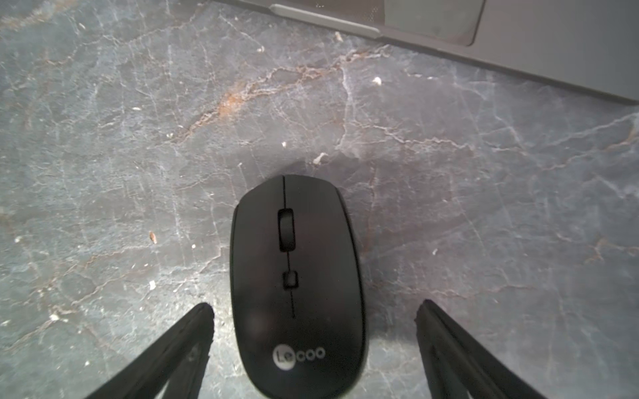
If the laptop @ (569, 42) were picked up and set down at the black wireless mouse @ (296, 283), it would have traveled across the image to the left.
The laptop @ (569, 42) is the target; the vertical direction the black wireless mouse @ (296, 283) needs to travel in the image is up.
